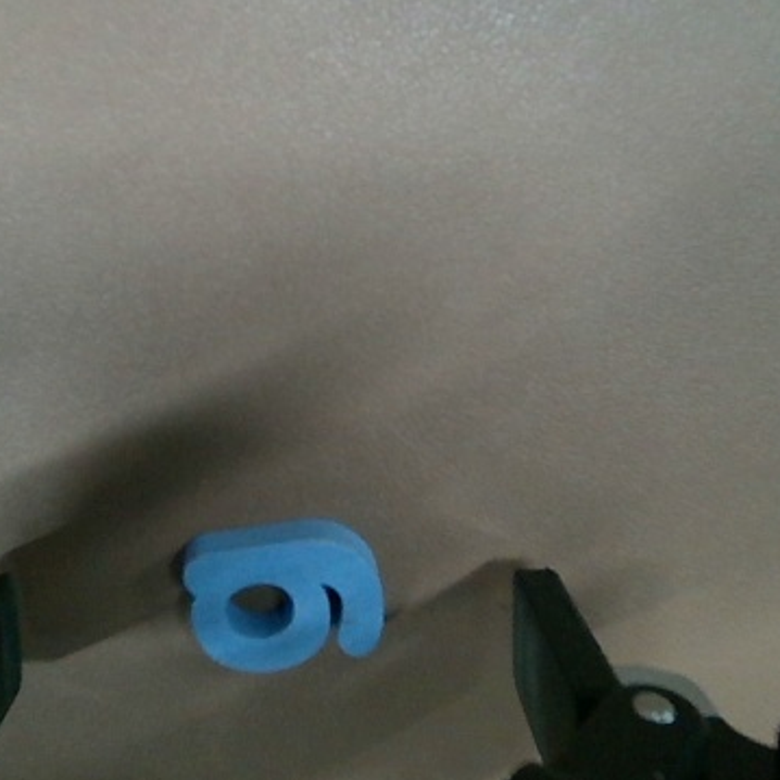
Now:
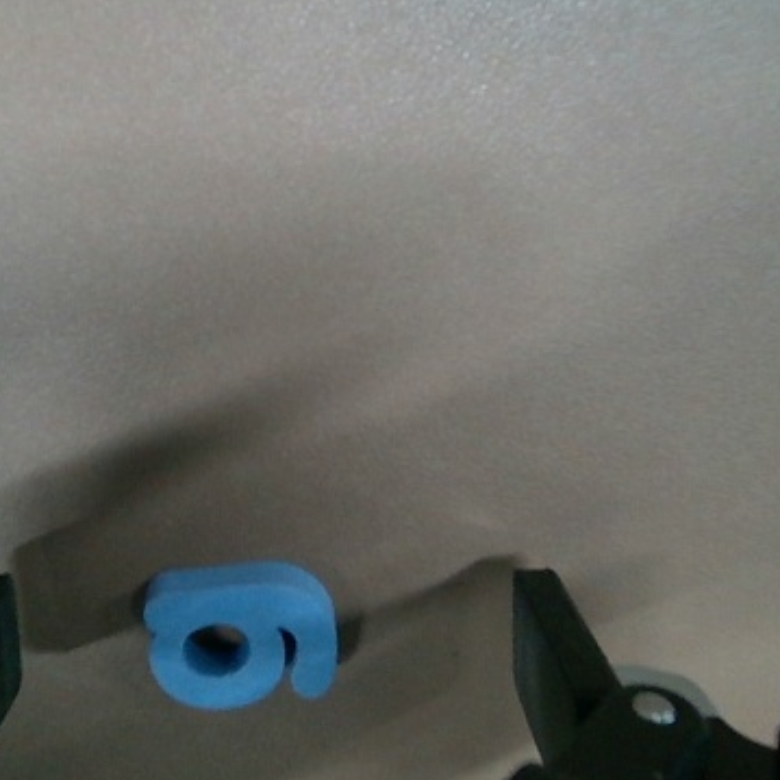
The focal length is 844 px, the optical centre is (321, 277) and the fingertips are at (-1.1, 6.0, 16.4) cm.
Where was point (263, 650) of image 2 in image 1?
[309, 608]
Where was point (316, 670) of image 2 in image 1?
[362, 627]
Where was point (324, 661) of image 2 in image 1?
[371, 619]
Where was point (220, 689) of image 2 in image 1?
[266, 651]
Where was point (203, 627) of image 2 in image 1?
[245, 587]
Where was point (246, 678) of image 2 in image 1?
[292, 638]
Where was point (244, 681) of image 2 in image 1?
[290, 640]
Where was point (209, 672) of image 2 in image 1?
[254, 633]
